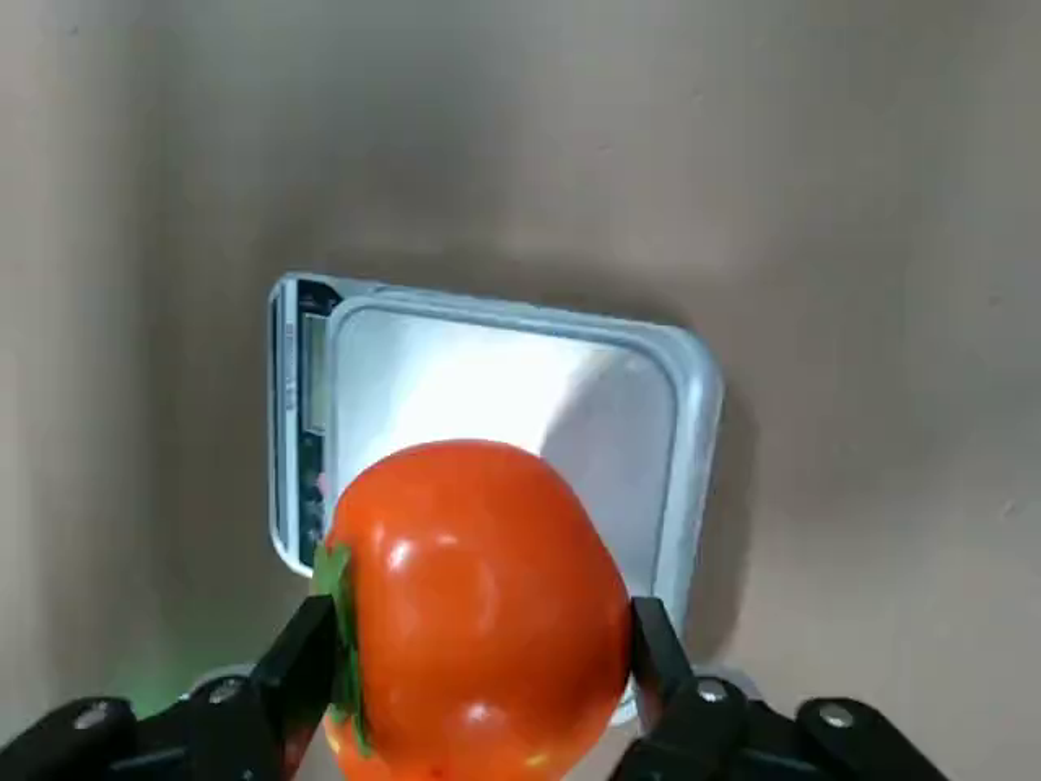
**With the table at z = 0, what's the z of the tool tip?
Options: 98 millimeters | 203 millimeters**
98 millimeters

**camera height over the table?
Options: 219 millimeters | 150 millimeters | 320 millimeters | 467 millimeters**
219 millimeters

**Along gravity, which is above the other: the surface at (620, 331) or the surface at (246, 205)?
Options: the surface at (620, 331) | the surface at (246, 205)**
the surface at (620, 331)

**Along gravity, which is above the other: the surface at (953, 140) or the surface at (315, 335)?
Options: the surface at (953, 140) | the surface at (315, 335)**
the surface at (315, 335)

